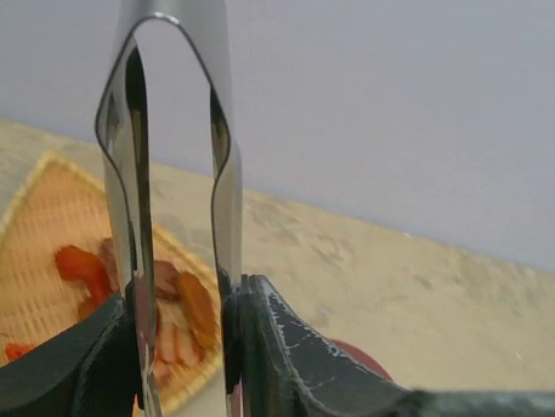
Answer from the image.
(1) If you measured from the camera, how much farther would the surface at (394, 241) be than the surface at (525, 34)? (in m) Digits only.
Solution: 0.171
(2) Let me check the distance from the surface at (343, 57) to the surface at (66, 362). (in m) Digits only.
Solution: 0.453
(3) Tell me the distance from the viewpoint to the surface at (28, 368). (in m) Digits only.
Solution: 0.079
